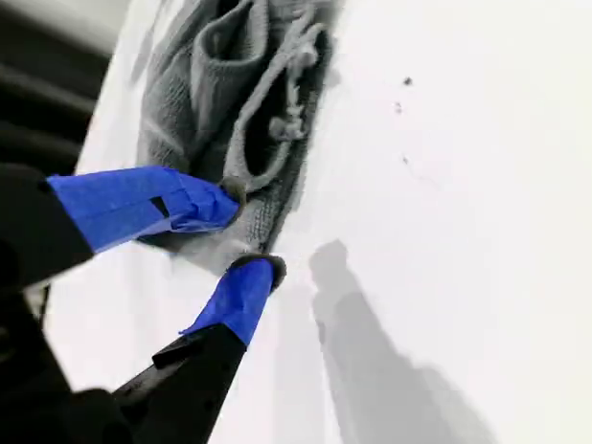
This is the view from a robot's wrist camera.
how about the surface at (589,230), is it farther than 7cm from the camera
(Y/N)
Y

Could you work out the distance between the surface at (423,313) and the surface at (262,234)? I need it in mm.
about 83mm

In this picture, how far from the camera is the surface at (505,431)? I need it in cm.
about 10.1cm

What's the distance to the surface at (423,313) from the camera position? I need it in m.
about 0.125m

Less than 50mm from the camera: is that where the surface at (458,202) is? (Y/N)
N

